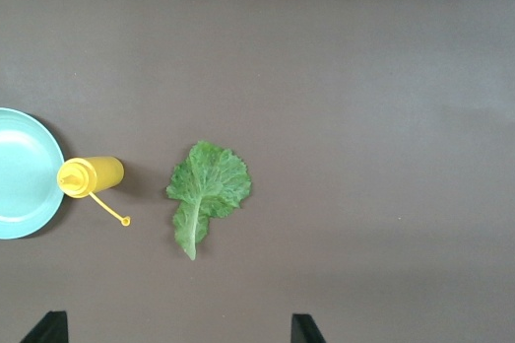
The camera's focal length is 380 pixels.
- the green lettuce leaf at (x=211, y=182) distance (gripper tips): 41 cm
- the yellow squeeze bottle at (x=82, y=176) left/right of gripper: left
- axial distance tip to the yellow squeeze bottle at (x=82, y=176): 28 cm
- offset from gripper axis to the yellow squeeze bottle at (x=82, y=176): 13 cm left and 4 cm up
